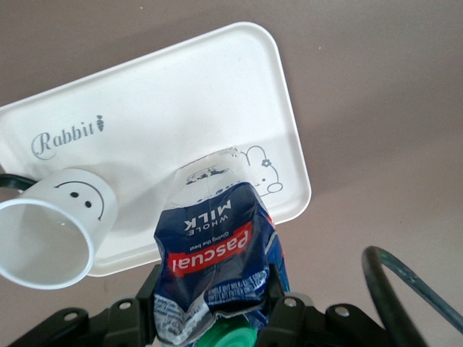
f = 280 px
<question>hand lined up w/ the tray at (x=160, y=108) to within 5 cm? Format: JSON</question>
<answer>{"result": false}</answer>
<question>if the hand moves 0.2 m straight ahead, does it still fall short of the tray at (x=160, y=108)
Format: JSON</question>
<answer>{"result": false}</answer>
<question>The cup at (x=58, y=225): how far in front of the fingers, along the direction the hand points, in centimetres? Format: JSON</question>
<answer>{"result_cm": 13.2}</answer>
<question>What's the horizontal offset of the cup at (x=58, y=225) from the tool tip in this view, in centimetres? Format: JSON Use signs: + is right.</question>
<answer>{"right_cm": -17.3}</answer>
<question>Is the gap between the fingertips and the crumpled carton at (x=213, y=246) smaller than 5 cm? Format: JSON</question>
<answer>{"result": true}</answer>
